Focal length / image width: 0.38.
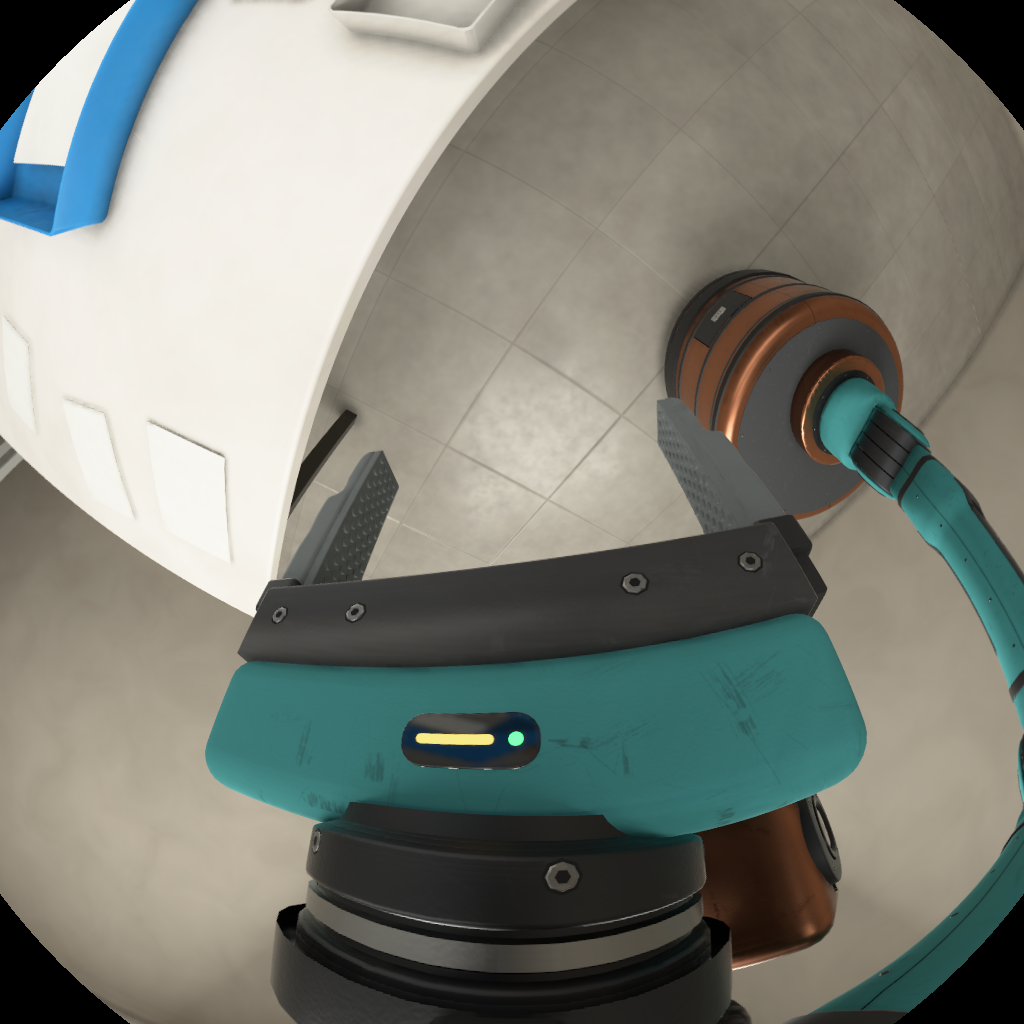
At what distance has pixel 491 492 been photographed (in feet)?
4.405

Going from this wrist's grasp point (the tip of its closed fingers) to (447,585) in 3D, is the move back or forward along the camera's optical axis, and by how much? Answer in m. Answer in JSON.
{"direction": "back", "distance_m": 0.082}

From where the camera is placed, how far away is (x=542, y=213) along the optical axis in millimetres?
768

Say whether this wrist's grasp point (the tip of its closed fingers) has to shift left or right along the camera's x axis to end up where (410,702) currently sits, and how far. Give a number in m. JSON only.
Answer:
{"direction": "left", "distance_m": 0.017}

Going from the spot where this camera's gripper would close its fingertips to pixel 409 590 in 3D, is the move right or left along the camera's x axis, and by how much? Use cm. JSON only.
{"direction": "left", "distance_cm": 2.2}

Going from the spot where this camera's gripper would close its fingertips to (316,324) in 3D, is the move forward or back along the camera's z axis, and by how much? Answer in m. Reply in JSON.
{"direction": "forward", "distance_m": 0.163}

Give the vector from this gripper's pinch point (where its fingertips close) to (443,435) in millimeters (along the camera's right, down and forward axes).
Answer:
(-221, -217, 1050)

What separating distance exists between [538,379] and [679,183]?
2.337ft

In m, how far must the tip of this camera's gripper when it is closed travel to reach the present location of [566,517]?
1.275

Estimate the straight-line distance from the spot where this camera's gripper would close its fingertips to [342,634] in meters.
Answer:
0.106

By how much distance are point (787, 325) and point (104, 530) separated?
3.246 metres

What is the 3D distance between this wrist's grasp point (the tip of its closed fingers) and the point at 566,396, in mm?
1020

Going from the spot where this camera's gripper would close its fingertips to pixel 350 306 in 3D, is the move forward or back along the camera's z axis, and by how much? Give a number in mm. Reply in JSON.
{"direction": "forward", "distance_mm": 171}

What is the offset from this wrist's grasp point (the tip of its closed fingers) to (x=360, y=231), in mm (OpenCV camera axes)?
(-136, -220, 108)

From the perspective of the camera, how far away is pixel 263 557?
533 mm

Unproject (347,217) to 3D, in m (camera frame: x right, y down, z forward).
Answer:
(-0.145, -0.260, 0.248)

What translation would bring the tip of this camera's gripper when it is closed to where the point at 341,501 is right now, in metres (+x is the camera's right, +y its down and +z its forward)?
(-0.062, 0.023, -0.025)

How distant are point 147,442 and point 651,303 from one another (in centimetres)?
116.8

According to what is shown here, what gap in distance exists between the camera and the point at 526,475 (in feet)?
4.244

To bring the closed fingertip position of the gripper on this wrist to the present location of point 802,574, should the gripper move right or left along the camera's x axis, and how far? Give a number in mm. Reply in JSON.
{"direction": "right", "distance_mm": 45}
